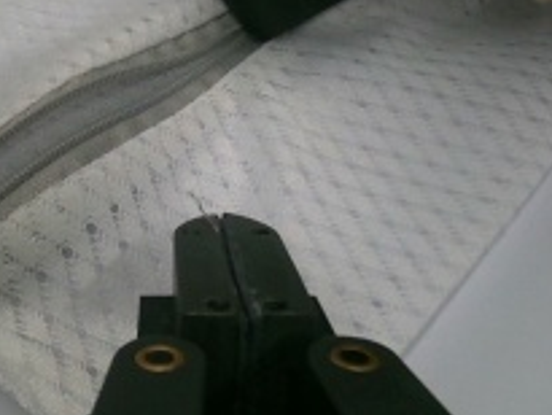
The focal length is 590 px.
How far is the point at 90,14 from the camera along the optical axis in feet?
0.486

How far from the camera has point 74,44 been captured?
0.445 ft

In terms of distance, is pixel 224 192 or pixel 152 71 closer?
pixel 224 192

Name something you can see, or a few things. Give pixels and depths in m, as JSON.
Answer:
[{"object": "zipper", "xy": [74, 133], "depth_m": 0.125}]

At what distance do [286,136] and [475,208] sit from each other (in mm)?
44

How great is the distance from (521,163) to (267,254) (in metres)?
0.084

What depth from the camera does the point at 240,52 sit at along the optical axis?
150 mm

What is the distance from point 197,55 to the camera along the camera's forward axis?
5.71 inches

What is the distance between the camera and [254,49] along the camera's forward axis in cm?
15.2

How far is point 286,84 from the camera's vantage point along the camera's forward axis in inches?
5.83

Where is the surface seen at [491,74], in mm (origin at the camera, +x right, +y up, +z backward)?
(53, 34, -163)

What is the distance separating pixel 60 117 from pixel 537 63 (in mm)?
122

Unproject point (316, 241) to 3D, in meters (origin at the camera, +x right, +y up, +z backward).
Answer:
(0.008, -0.007, -0.125)

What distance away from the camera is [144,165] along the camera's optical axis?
0.115 metres

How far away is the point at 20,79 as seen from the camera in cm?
12.7

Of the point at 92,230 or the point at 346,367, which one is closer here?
the point at 346,367

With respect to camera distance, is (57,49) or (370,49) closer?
(57,49)

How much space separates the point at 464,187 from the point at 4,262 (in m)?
0.102
